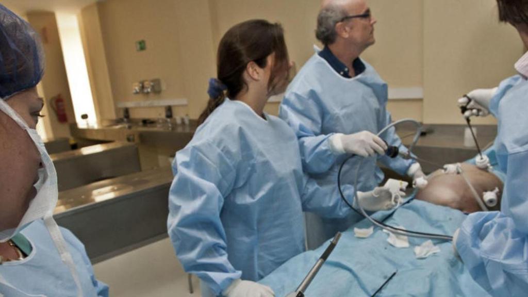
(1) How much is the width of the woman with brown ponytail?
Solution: 0.53m
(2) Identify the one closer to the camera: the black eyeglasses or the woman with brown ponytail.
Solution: The woman with brown ponytail
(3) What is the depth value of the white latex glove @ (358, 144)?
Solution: 1.59m
